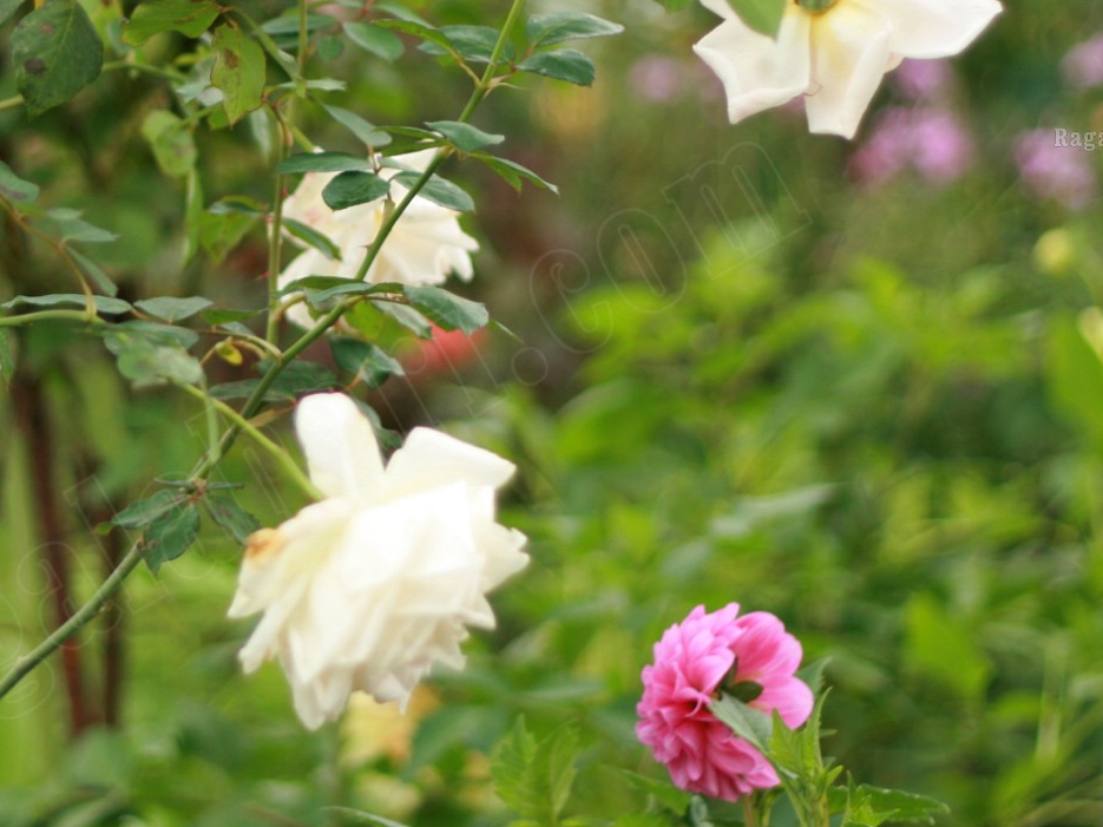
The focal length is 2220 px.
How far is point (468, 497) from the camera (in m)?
0.636
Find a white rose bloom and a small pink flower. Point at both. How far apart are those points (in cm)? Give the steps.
White rose bloom: pixel (376, 562), depth ≈ 62.4 cm
Small pink flower: pixel (714, 673), depth ≈ 76.2 cm
Difference in the image plane ≈ 13.3 cm
Depth difference = 76.2 - 62.4 = 13.8 cm
Total distance = sqrt(difference in the image plane^2 + depth difference^2) = sqrt(13.3^2 + 13.8^2) = 19.2 cm
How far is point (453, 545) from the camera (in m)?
0.625
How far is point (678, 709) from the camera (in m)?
0.767
